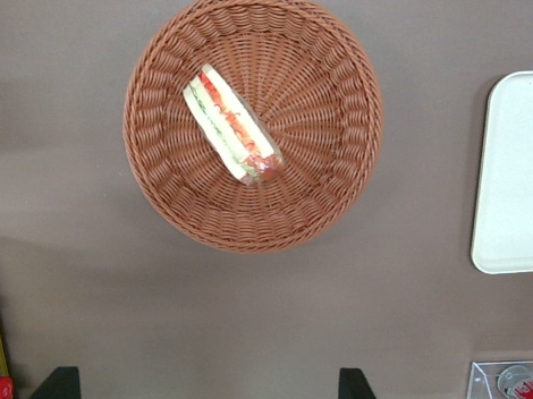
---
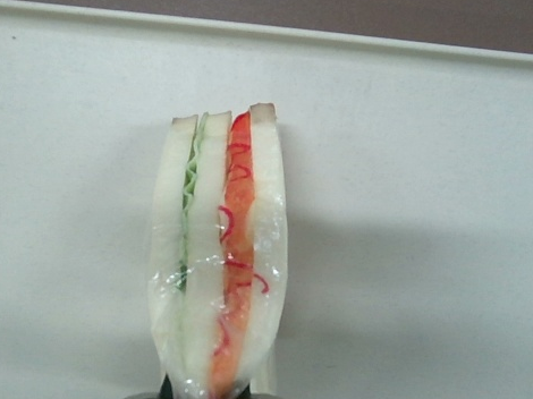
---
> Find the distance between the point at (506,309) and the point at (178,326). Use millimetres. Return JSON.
{"estimate_mm": 196}
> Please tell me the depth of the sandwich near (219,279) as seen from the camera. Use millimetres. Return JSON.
{"estimate_mm": 143}
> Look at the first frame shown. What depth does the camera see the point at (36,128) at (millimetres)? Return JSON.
{"estimate_mm": 542}
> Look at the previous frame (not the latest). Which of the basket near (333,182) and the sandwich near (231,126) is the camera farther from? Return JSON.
{"estimate": "basket"}
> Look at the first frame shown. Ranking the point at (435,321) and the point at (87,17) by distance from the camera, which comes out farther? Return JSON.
{"estimate": "point at (435,321)"}
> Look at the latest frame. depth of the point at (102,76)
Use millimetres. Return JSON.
{"estimate_mm": 221}
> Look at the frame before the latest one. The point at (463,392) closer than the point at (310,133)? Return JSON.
{"estimate": false}
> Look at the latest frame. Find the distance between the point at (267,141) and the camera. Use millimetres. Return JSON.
{"estimate_mm": 180}
